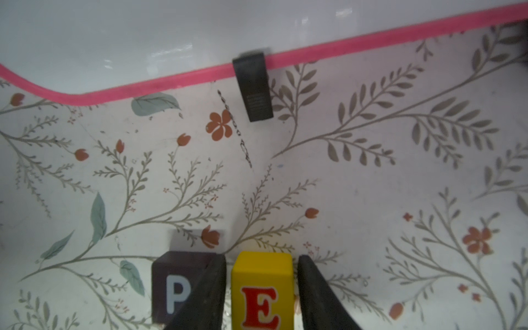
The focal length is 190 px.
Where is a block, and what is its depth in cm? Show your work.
Location: (263, 271)
Edge pixels: (231, 290), (293, 290)
Span in the image = 293 - 231 = 62 px
Actual span: about 2.8 cm
Depth = focal length * actual span / span in the image = 190 * 2.8 / 62 = 8.6 cm
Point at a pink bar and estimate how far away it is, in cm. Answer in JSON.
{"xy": [151, 87], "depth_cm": 8.8}
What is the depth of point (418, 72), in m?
0.096
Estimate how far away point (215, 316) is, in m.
0.078
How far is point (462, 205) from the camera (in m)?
0.092
